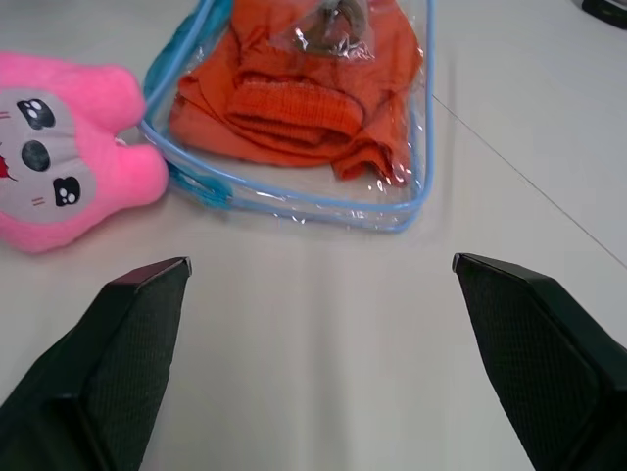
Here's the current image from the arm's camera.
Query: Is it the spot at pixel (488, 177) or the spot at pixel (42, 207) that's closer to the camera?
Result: The closer one is the spot at pixel (42, 207).
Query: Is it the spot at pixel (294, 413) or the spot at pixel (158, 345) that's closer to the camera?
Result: The closer one is the spot at pixel (158, 345).
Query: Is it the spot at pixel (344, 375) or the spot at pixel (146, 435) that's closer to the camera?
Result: The closer one is the spot at pixel (146, 435).
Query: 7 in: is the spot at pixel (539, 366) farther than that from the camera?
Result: no
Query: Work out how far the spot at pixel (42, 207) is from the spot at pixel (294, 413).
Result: Somewhere around 6.2 in.
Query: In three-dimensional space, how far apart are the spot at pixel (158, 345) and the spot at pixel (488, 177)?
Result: Around 11.2 in.
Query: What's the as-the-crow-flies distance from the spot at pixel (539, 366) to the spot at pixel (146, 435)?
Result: Straight line: 2.9 in.
